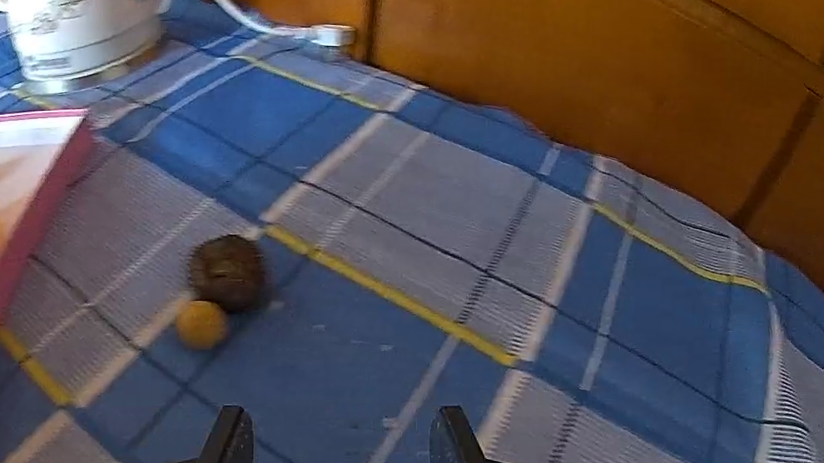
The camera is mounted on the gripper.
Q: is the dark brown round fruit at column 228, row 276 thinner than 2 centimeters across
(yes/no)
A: No.
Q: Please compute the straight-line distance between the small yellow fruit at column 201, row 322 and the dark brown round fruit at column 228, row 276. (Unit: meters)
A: 0.029
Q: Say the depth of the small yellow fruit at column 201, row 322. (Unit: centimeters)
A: 24.0
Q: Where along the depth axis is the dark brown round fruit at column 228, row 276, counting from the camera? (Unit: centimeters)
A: 25.4
